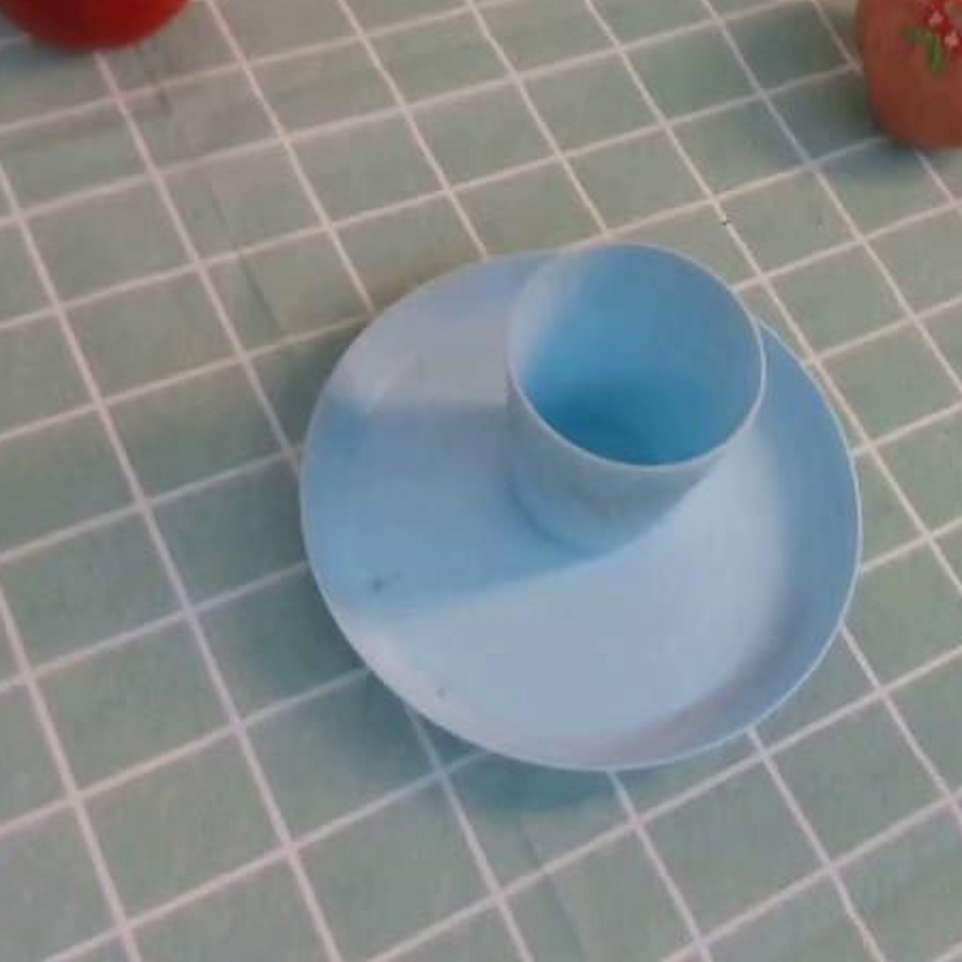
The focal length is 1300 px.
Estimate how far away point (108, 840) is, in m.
0.371
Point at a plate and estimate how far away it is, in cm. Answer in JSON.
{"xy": [723, 641], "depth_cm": 42.8}
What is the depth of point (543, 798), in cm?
39.7
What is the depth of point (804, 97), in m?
0.547
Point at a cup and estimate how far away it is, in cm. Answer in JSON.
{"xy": [624, 384], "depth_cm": 43.3}
